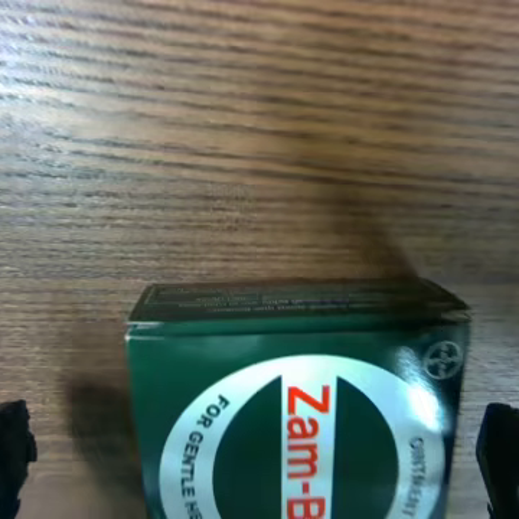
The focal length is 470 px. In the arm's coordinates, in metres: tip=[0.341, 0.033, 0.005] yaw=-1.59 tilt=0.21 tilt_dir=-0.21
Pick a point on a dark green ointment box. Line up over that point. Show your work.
Dark green ointment box: at (296, 375)
Where the gripper would land: (253, 426)
Offset right in the image ≈ 0.007 m
Offset up in the image ≈ 0.016 m
Image right, in the arm's axes = (cos(yaw), sin(yaw)) = (cos(-1.59), sin(-1.59)) = (-0.019, -1.000)
Image up, in the arm's axes = (-sin(yaw), cos(yaw)) = (1.000, -0.019)
Move = offset right × image right + offset up × image up = 0.007 × (-0.019, -1.000) + 0.016 × (1.000, -0.019) = (0.016, -0.007) m
New position = tip + move = (0.341, 0.033) + (0.016, -0.007) = (0.357, 0.026) m
Length of the move = √(0.016² + (-0.007)²) = 0.017 m
Lined up already (within 0.02 m)? 0.017 < 0.02, so yes
